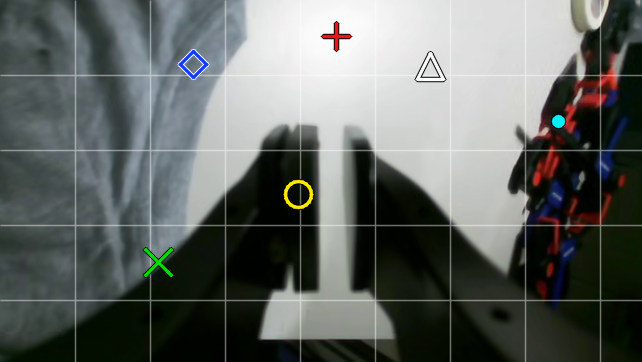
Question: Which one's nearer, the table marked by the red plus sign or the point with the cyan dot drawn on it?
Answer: The table marked by the red plus sign.

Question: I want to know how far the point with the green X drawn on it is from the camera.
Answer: 23.6 centimeters.

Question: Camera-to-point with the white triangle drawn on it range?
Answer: 38.4 centimeters.

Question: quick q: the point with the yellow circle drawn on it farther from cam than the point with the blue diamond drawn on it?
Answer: No.

